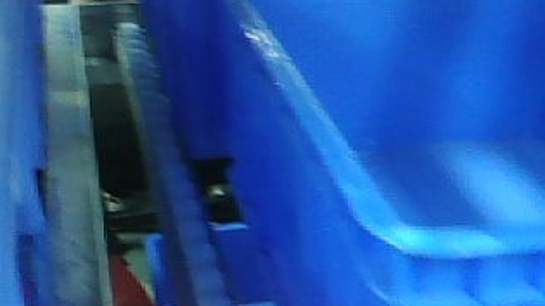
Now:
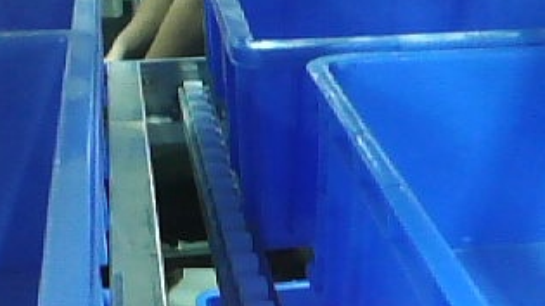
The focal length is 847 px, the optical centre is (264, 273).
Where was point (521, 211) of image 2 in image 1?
[419, 115]
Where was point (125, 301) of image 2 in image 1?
[60, 199]
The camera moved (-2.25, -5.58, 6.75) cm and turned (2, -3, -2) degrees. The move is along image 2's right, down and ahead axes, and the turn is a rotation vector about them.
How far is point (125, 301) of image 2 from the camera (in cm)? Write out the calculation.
In image 1: (60, 199)
Lens distortion: small
With the camera's turn undone = (60, 199) rotated by (-2, 3, 2) degrees = (109, 223)
Shift in y = 223 - 301 = -78 px
Pixels from centre = 223 - 273 = -50 px
Depth = (focal length · move down - pixels from centre · move ahead) / shift = (847 · (-5.58) - (-50) · 6.75) / (-78) = (-4726.26 - (-337.5)) / (-78) = -4388.76 / (-78) = 56.3 cm
